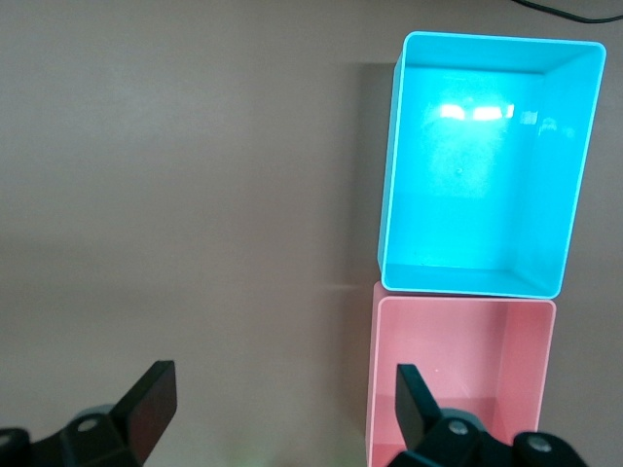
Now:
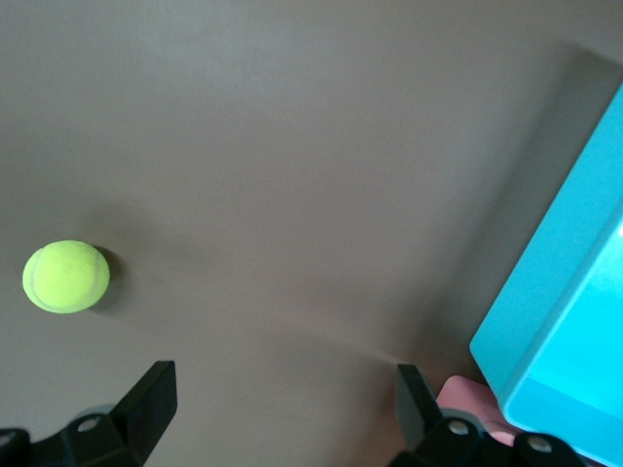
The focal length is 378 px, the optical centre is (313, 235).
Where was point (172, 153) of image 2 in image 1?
[160, 213]
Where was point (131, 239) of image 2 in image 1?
[157, 271]
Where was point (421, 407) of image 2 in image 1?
on the gripper
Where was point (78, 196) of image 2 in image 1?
[118, 257]
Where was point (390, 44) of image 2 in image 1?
[255, 105]
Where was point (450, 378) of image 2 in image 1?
[374, 285]
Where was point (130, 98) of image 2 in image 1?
[126, 192]
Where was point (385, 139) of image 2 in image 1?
[275, 158]
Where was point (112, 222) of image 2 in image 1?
[142, 265]
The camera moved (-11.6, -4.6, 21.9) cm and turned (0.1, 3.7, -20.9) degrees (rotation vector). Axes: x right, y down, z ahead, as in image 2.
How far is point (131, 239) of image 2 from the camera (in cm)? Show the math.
In image 1: (157, 271)
Lens distortion: small
With the camera's turn undone = (157, 271) rotated by (-0.1, -3.7, 20.9) degrees = (125, 208)
Disparity in y = 208 - 239 = -31 px
Pixels from centre = 208 - 235 = -27 px
Depth = (focal length * move down - pixels from centre * move ahead) / disparity = (378 * (-4.6) - (-27) * 21.9) / (-31) = (-1738.8 - (-591.3)) / (-31) = -1147.5 / (-31) = 37.0 cm
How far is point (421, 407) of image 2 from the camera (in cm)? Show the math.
In image 1: it moves with the camera, so can't triangulate
Depth by eye ~ 11.6 cm
